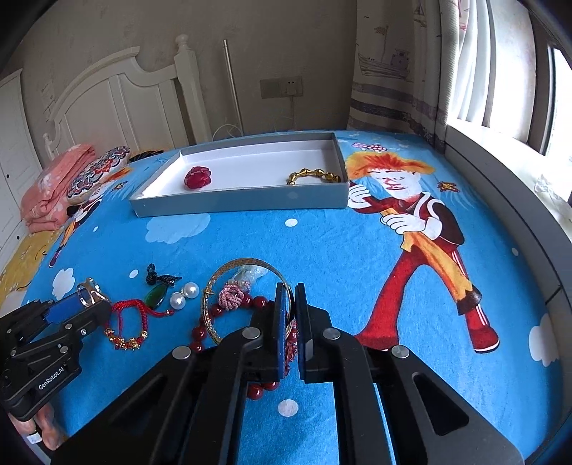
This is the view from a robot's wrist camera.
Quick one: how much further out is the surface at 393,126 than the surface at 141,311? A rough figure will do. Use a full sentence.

Depth-wise, the surface at 393,126 exceeds the surface at 141,311 by 373 mm.

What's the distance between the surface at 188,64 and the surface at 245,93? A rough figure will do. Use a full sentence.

The estimated distance from the surface at 245,93 to the surface at 188,64 is 292 mm.

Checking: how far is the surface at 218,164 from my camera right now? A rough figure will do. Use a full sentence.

The distance between the camera and the surface at 218,164 comes out to 352 mm.

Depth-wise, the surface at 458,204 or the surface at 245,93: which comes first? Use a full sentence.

Weighing the surface at 458,204 against the surface at 245,93 for camera distance, the nearer is the surface at 458,204.

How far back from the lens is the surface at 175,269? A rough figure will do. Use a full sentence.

The scene depth at the surface at 175,269 is 195 mm.

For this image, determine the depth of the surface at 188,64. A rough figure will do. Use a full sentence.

The z-distance from the camera to the surface at 188,64 is 628 mm.

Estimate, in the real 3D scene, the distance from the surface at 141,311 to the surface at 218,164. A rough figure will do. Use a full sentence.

The Euclidean distance from the surface at 141,311 to the surface at 218,164 measures 273 mm.

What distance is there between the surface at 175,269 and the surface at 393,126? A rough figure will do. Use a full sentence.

The segment joining the surface at 175,269 and the surface at 393,126 has a length of 638 mm.

